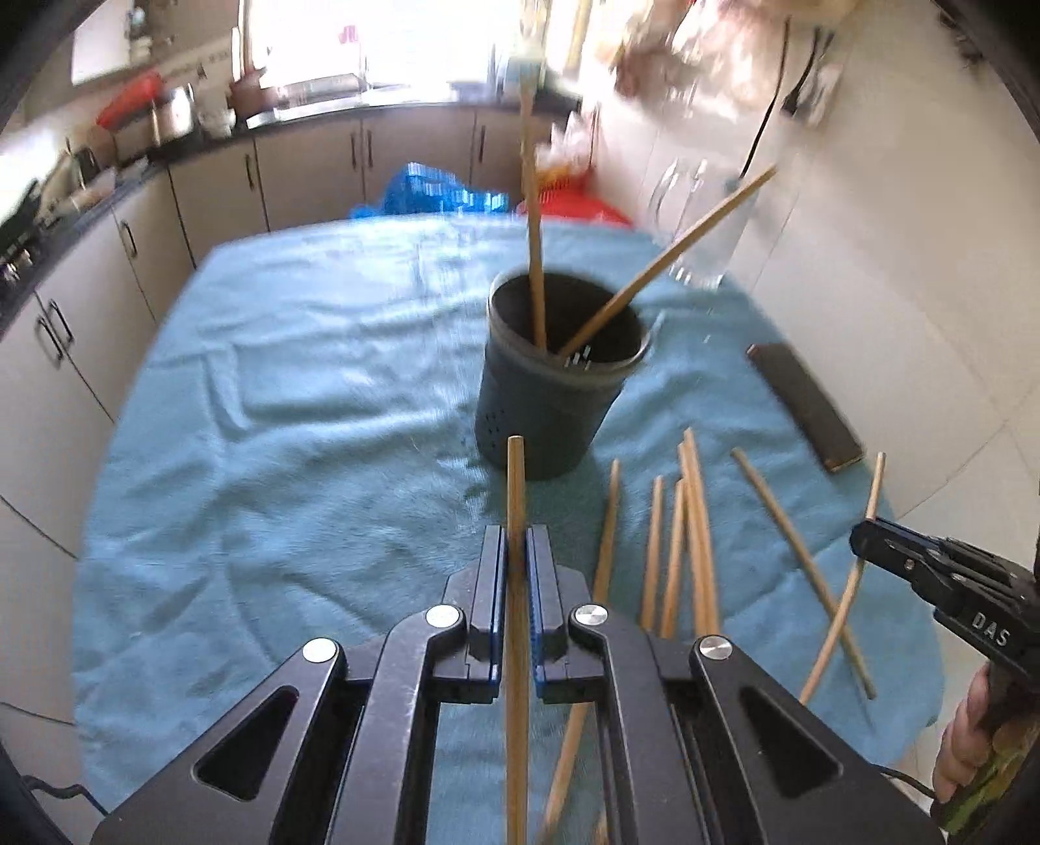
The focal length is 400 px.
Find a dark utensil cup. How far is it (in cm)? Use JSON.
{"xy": [532, 397], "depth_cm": 18.8}
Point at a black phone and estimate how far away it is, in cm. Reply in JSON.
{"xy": [778, 364], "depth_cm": 35.9}
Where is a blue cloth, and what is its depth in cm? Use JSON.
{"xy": [294, 482], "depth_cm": 21.8}
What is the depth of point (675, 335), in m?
0.364
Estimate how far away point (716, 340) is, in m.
0.375
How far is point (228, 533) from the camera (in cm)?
18.9
